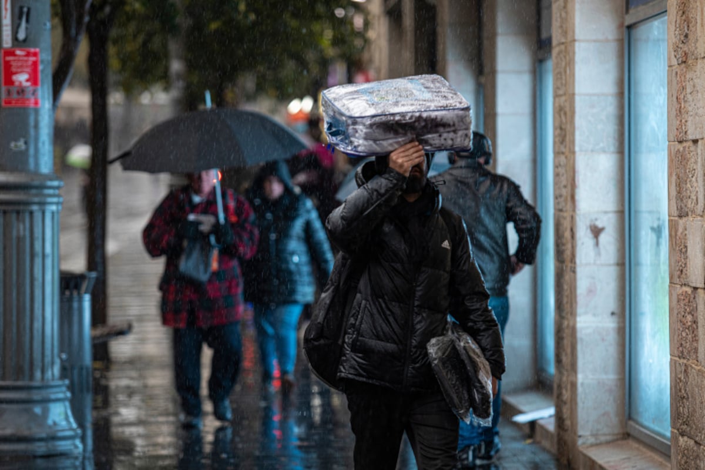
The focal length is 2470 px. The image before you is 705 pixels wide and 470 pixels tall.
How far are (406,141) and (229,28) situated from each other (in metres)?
22.8

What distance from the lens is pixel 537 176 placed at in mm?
19703

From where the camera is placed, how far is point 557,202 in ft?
49.0

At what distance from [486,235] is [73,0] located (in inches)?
308

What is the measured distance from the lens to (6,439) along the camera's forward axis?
15.4 m

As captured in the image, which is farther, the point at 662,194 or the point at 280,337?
the point at 280,337

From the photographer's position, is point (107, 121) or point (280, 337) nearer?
point (280, 337)

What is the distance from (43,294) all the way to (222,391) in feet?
6.37

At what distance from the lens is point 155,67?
131ft

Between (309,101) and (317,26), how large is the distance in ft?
99.7

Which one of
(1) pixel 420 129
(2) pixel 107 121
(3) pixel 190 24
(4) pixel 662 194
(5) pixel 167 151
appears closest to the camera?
(1) pixel 420 129

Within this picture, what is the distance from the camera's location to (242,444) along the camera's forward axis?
15828mm

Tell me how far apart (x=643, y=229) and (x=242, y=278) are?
276 inches

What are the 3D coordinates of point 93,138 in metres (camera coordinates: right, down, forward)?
(-2.80, -1.04, 26.64)

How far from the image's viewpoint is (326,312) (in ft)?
31.5

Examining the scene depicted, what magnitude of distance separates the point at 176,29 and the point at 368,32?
15.1 meters

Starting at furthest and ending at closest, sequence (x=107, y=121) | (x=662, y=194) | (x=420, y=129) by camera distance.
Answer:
(x=107, y=121)
(x=662, y=194)
(x=420, y=129)

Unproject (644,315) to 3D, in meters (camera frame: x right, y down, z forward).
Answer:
(1.67, 0.46, 14.16)

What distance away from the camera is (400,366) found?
30.6 ft

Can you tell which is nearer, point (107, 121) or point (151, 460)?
point (151, 460)

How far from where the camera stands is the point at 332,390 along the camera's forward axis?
20078mm

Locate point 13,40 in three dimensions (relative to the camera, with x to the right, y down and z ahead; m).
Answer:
(-2.15, -1.23, 15.62)

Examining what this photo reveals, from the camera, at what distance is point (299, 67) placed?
46.0m
